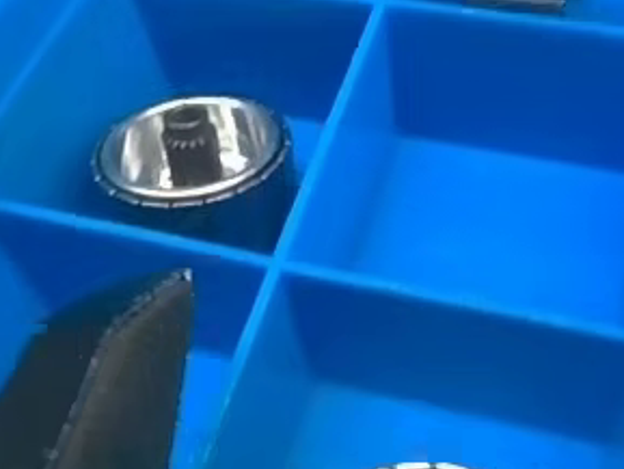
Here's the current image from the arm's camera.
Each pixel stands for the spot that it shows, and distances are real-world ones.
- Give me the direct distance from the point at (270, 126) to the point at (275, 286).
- approximately 4.0cm
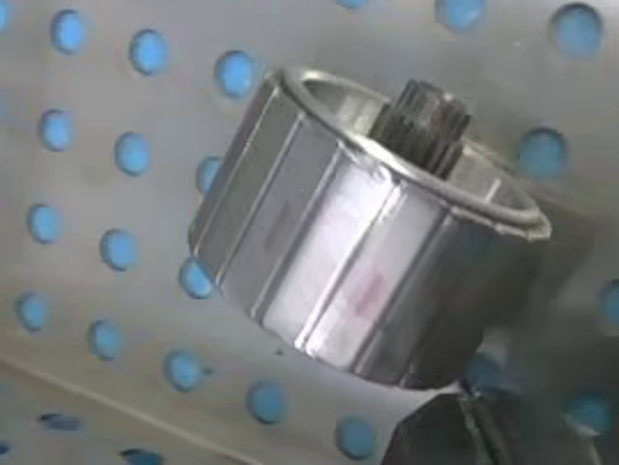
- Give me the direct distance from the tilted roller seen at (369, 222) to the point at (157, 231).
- approximately 6.5cm
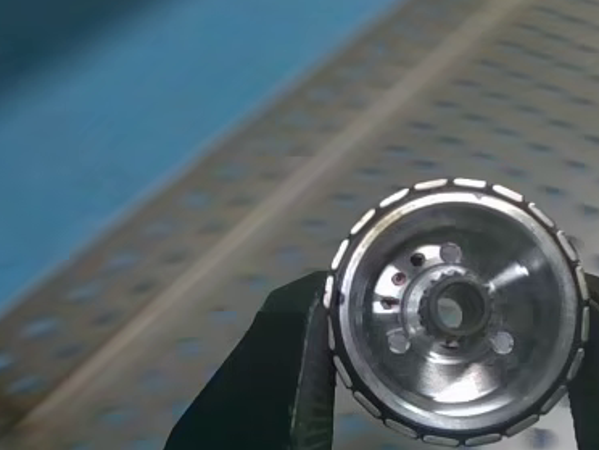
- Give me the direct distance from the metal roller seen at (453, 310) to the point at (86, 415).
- approximately 15.2cm
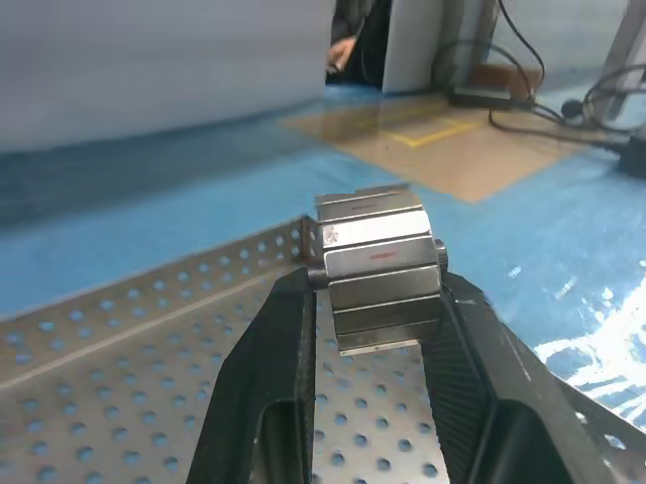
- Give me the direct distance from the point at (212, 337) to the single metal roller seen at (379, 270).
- approximately 18.8cm
